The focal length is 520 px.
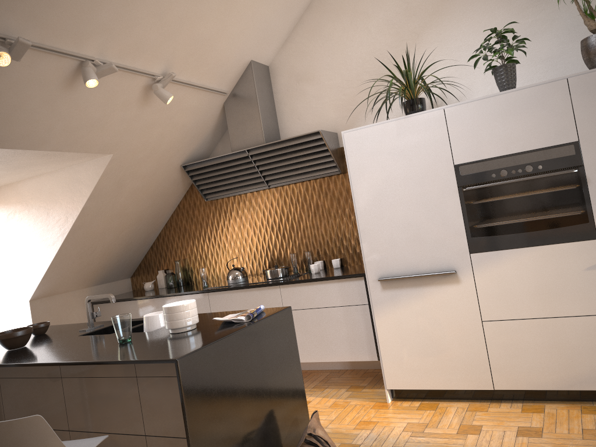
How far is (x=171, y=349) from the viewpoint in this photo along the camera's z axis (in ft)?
7.71

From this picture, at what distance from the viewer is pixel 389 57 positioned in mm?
4413

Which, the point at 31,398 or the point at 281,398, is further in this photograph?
the point at 31,398

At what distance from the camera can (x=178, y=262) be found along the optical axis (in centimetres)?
548

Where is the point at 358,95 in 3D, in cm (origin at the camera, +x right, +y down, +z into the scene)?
(53, -94, 455)

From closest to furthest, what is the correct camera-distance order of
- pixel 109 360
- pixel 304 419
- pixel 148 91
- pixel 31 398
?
pixel 109 360
pixel 304 419
pixel 31 398
pixel 148 91

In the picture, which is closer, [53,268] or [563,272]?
[563,272]

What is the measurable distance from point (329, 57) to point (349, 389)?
2.86m

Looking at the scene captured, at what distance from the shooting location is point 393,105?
4412 millimetres

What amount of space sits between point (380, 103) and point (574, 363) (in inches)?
96.8

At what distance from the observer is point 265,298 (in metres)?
4.38

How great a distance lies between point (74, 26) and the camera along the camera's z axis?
316 centimetres

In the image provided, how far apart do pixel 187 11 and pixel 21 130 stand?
4.62 ft

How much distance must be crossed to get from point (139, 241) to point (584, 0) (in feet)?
14.8

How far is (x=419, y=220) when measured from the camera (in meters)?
3.56

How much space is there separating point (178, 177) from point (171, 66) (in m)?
1.44

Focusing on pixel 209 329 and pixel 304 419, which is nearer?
pixel 209 329

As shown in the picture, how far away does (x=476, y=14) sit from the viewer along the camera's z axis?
4.07 metres

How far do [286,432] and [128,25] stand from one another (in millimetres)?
2725

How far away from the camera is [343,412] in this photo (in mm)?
3691

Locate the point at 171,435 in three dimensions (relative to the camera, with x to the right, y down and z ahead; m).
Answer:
(-0.64, 1.19, 2.62)

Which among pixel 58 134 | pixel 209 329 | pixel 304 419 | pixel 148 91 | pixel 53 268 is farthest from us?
pixel 53 268

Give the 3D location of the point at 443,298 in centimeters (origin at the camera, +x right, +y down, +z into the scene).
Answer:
(99, 66, 350)
